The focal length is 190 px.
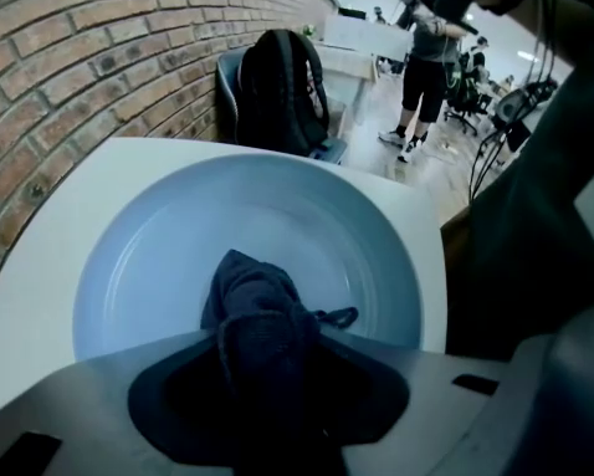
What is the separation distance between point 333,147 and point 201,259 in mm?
830

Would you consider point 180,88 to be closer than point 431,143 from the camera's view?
Yes

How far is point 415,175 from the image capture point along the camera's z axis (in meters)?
1.546

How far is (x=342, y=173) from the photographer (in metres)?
0.216

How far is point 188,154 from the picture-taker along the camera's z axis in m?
0.222

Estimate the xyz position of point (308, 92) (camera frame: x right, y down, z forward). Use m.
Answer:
(0.072, -0.648, 0.729)

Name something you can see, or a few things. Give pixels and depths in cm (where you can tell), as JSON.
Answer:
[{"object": "dark cloth", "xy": [256, 318]}, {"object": "black backpack", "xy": [282, 88], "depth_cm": 52.3}, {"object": "plate", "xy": [159, 256]}]

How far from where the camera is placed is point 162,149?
0.228 metres

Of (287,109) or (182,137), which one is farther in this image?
(287,109)

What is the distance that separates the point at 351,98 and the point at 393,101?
6.554 ft

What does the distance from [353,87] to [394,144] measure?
824 mm

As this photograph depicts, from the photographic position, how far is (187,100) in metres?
0.440

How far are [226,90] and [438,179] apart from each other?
1897mm

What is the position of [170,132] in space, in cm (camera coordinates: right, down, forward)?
(-35.6, -31.5, 43.0)

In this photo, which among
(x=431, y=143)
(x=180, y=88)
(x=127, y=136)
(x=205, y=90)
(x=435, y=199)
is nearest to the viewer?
(x=127, y=136)

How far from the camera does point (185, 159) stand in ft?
0.709

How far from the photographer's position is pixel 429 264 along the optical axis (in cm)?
16.6

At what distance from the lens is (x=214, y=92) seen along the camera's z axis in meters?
0.542
